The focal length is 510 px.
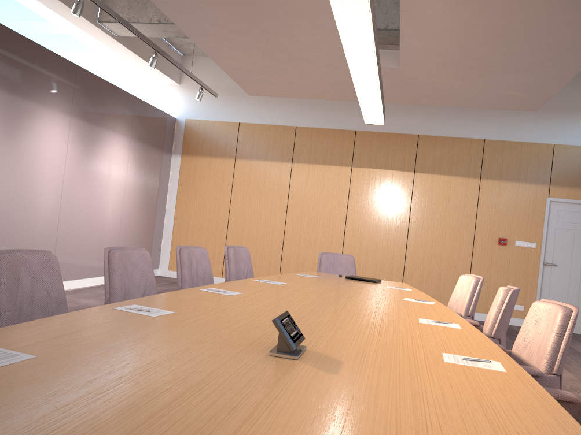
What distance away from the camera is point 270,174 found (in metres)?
9.41

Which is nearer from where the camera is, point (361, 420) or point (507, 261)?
point (361, 420)

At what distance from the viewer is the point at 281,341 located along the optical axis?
186cm

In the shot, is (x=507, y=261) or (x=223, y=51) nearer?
(x=223, y=51)

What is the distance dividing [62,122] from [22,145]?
0.77 metres

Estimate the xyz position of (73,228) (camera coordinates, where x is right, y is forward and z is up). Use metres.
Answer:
(-3.00, 7.08, -0.15)

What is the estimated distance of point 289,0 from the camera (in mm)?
4296

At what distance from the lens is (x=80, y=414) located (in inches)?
44.9

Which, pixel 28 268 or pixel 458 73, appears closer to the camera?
pixel 28 268

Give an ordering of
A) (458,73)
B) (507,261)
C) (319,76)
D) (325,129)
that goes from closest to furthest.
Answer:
(458,73), (319,76), (507,261), (325,129)

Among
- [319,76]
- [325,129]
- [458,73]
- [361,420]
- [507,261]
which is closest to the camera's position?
[361,420]

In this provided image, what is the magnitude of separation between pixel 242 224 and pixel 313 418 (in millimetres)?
8271

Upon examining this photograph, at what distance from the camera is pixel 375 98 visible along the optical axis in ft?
14.5

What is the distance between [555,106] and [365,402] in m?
8.49

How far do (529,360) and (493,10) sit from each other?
2.71 m

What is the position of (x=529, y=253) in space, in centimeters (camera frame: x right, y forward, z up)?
(392, 845, -59)

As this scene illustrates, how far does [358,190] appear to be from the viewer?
29.7 ft

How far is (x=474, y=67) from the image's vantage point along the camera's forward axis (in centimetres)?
542

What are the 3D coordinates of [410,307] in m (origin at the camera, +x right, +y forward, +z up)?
(0.84, 3.59, -0.63)

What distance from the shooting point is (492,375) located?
74.9 inches

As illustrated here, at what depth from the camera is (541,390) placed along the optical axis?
1.77 m

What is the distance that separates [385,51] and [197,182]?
197 inches

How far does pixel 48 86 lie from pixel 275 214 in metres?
4.36
